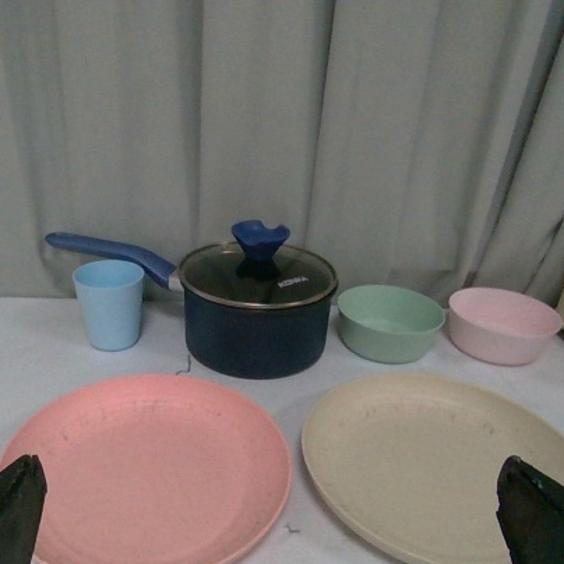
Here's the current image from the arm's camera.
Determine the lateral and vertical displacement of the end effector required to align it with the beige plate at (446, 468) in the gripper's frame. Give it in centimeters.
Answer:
Right: 18.9cm and down: 25.3cm
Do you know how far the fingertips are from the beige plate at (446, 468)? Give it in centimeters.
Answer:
41.6cm
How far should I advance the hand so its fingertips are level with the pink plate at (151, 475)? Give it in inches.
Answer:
10.2in
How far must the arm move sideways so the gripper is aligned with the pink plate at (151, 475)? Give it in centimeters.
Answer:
Left: 5.5cm
